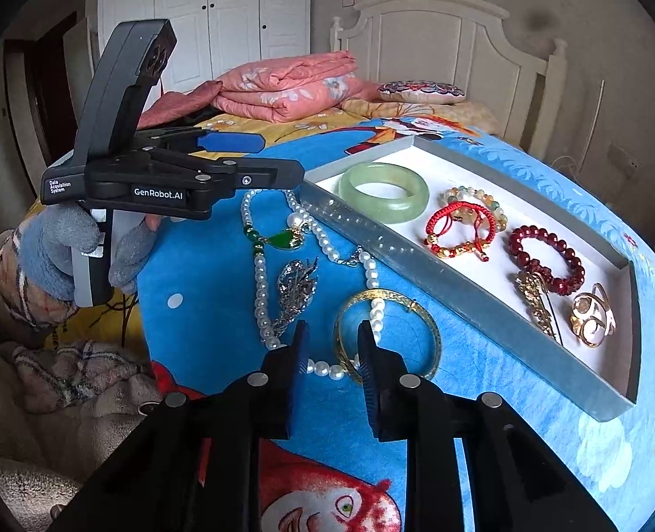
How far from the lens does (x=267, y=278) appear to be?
0.564 feet

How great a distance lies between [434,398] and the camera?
0.068 metres

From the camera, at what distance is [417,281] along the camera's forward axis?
15.9cm

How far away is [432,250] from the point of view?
182mm

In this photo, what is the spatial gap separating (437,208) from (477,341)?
0.127 meters

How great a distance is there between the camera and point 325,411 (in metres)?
0.114

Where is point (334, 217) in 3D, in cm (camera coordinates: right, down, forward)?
(0.5, -3.5, 19.1)

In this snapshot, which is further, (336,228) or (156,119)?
(156,119)

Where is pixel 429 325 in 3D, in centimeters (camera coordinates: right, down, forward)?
(5.8, 3.4, 14.4)

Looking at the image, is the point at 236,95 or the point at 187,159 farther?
the point at 236,95

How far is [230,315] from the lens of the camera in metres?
0.153

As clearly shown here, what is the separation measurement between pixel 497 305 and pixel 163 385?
0.186 metres

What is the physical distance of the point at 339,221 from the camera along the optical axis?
188 millimetres

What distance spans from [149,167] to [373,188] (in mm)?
192

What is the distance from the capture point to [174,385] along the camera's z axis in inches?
4.75

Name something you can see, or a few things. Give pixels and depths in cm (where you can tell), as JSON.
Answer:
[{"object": "red cord bracelet", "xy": [459, 229]}, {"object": "dark red bead bracelet", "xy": [544, 257]}, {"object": "gold ring-shaped ornament", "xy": [592, 320]}, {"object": "silver leaf-shaped brooch", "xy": [298, 288], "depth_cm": 15.9}, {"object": "gold bangle", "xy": [388, 331]}, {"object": "grey tray", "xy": [470, 299], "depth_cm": 13.1}]

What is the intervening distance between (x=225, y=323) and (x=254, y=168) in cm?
9.0

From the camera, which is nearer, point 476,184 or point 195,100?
point 476,184
